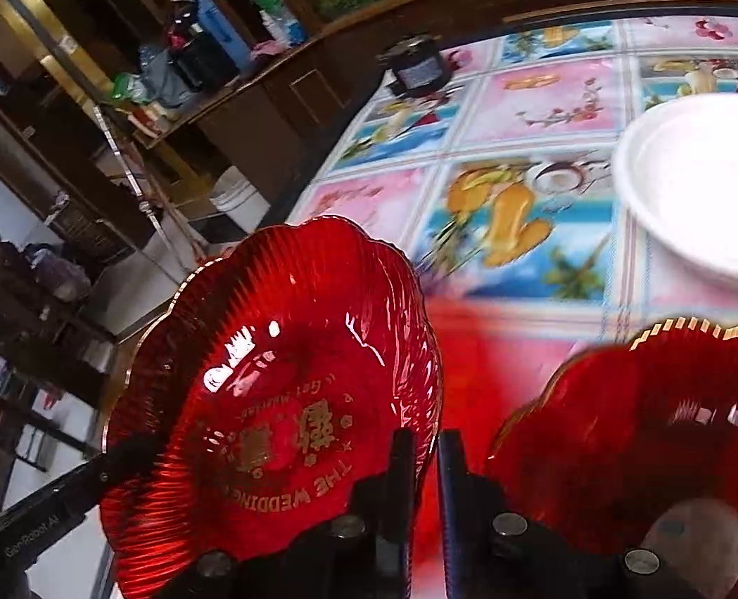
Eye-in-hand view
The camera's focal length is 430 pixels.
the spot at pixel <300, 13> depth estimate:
1150 millimeters
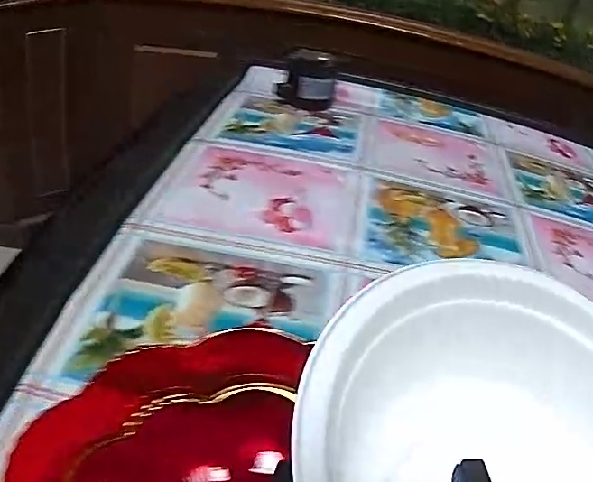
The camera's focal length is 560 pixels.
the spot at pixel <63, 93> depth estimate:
1417 millimeters
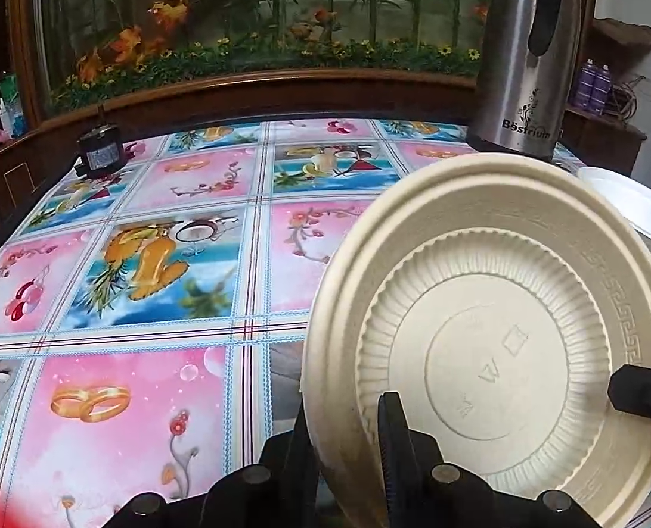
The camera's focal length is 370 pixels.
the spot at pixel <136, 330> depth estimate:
197 millimeters
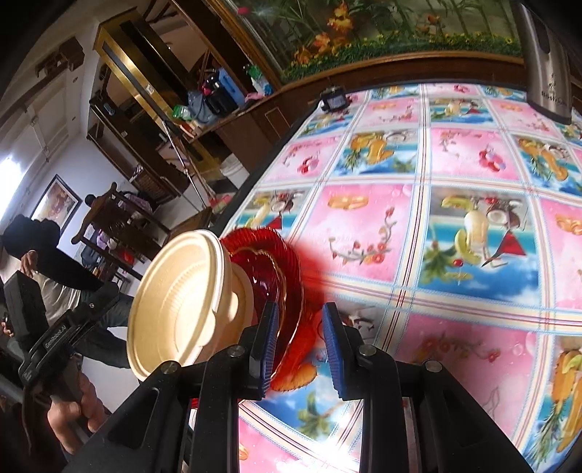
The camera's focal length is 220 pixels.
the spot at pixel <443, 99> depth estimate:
309 millimeters
